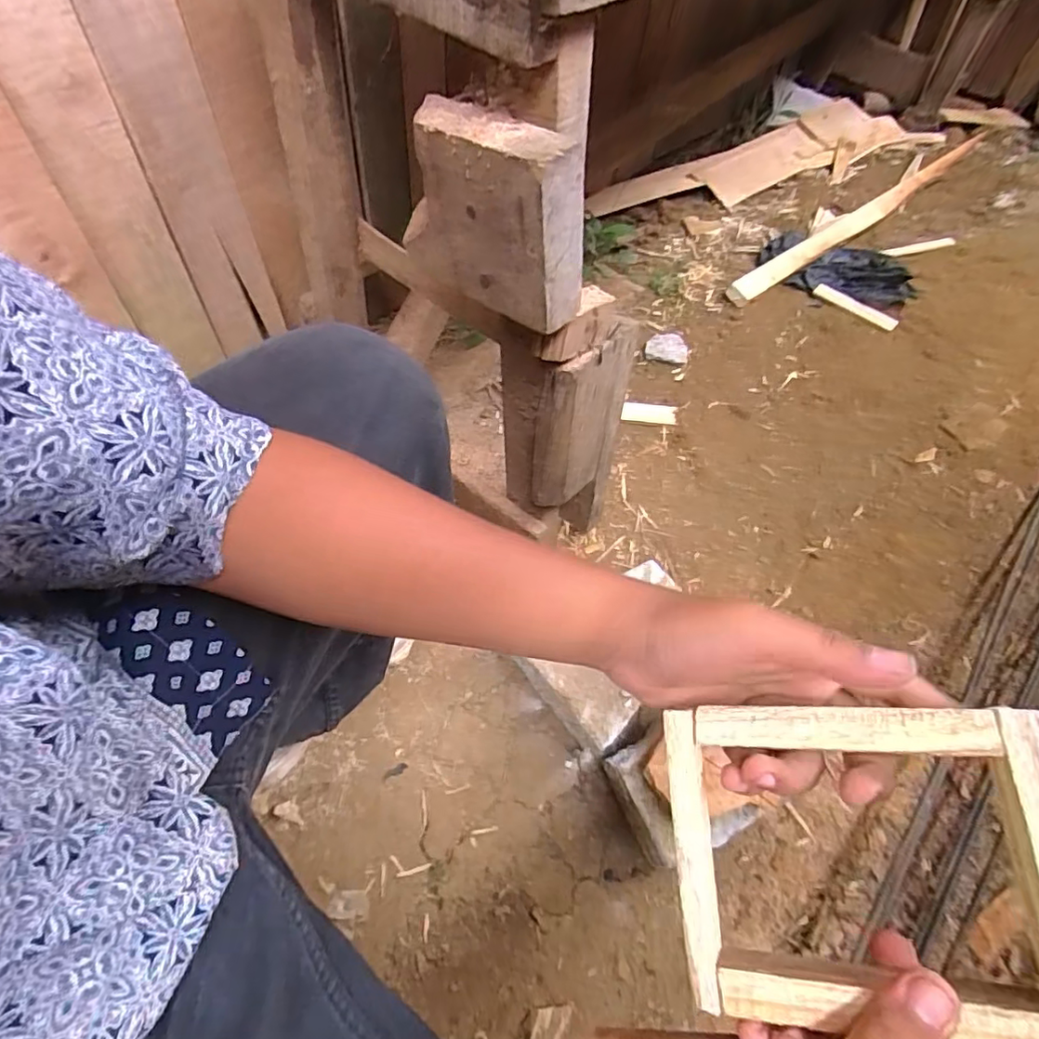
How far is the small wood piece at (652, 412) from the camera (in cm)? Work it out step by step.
Edges: (621, 411), (676, 417)
Actual size ≈ 9.2 cm
Size in pixels = √((676 − 621)² + (417 − 411)²) = 55 px
Focal length ≈ 570 px
Distance = focal length × actual size ÷ size in pixels = 570 × 9.2 ÷ 55 = 95.3 cm
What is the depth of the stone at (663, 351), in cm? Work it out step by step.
Edges: (643, 350), (689, 350)
Actual size ≈ 8.2 cm
Size in pixels = 689 − 643 = 46 px
Distance = focal length × actual size ÷ size in pixels = 570 × 8.2 ÷ 46 = 101.6 cm
